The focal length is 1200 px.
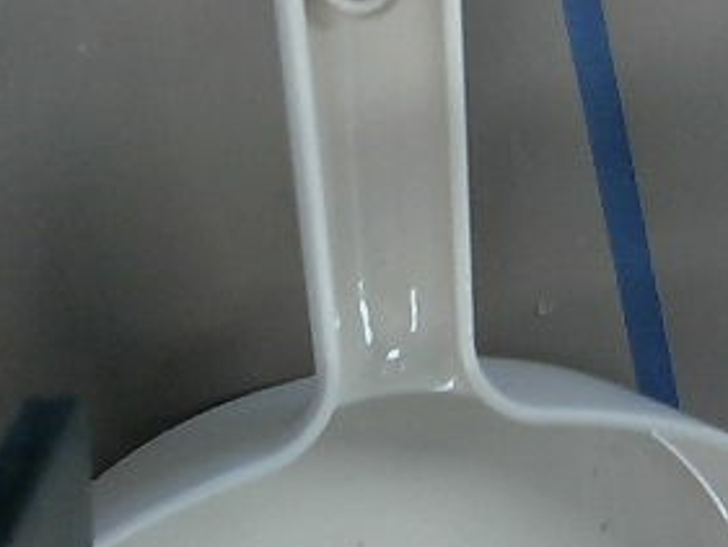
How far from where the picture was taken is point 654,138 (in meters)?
0.298

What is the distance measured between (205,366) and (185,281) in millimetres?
21

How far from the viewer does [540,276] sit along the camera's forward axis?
0.299m

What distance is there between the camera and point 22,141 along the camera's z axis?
0.274m

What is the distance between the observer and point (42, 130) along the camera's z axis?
274 mm

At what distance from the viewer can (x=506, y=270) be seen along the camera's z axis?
0.977 feet

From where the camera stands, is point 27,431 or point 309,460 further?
point 309,460

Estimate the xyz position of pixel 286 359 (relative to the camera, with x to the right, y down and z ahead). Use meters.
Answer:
(-0.019, 0.020, 0.293)

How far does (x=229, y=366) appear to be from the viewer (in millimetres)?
290

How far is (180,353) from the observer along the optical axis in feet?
0.944

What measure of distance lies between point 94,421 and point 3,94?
0.260 ft

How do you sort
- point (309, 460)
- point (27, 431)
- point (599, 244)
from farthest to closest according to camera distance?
1. point (599, 244)
2. point (309, 460)
3. point (27, 431)

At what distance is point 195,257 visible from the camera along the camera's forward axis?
28.5cm

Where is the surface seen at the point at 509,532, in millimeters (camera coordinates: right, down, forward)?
(34, 60, 290)

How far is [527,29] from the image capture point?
28.8 centimetres

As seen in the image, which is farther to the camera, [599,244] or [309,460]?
[599,244]

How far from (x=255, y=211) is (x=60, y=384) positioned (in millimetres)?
61

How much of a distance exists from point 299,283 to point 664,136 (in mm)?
98

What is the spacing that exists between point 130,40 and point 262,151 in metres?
0.040

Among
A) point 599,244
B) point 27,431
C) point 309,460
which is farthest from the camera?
point 599,244

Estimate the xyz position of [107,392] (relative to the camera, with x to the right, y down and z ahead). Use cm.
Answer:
(-6.0, 2.8, 28.7)

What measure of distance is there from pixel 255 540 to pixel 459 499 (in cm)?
4.8
